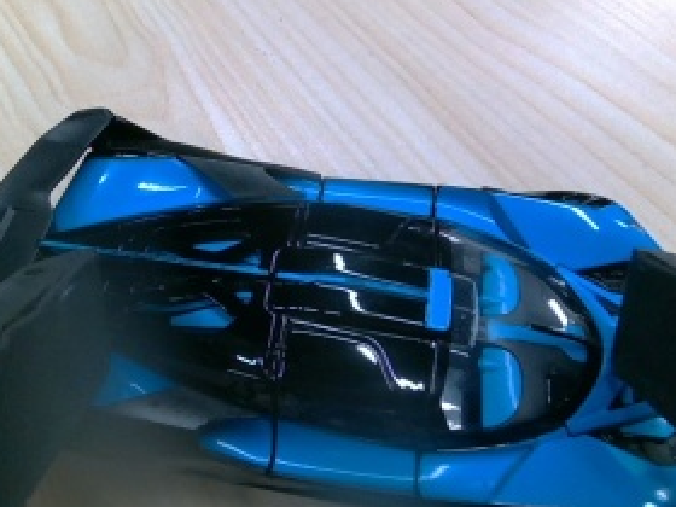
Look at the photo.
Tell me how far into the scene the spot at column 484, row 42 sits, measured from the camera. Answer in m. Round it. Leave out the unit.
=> 0.17
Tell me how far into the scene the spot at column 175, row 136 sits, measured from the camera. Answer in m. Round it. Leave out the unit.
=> 0.15
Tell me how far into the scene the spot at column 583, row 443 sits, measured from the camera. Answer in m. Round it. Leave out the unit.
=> 0.09
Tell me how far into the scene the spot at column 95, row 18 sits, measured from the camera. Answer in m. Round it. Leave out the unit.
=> 0.18
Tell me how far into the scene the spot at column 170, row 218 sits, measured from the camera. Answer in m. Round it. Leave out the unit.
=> 0.11
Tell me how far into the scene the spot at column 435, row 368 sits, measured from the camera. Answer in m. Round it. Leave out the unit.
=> 0.09
